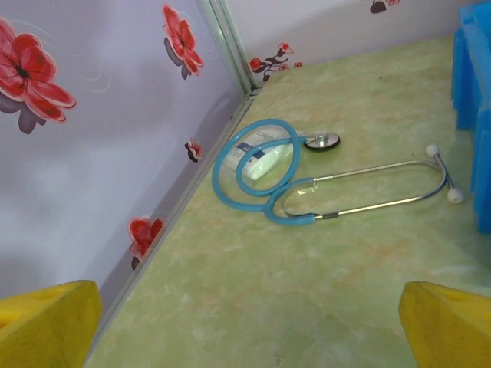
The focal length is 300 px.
In a straight line, how far is the stethoscope seen at (319, 142) from the fingertips, in cm?
roughly 31.0 centimeters
